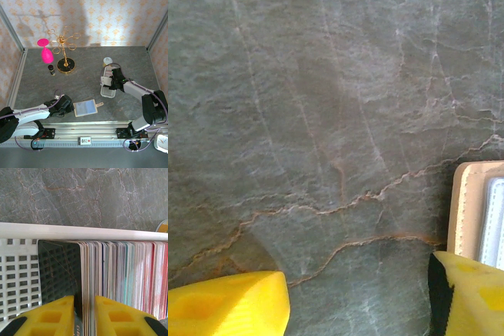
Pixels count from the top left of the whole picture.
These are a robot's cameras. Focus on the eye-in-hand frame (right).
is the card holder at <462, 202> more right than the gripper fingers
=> Yes.
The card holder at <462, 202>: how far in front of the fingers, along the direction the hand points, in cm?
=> 1.3 cm.
